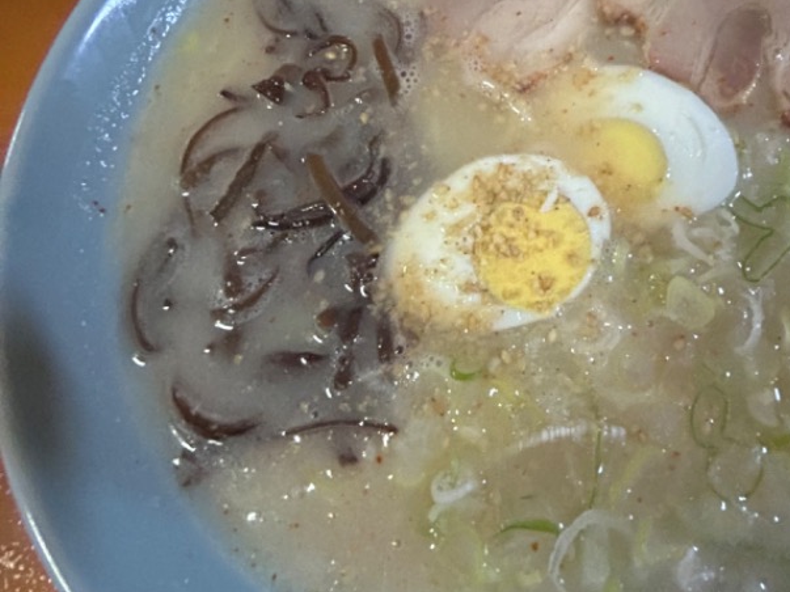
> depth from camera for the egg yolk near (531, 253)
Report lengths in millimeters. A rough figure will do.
275 mm
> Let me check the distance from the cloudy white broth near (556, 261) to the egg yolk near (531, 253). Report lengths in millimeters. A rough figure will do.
6 mm
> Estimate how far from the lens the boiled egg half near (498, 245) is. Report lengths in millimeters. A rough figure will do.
275 mm
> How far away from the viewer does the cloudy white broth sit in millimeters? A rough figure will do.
275 mm
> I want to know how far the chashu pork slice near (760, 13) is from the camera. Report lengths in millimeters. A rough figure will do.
297 mm
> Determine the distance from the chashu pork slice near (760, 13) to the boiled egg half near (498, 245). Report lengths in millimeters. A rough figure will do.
89 mm
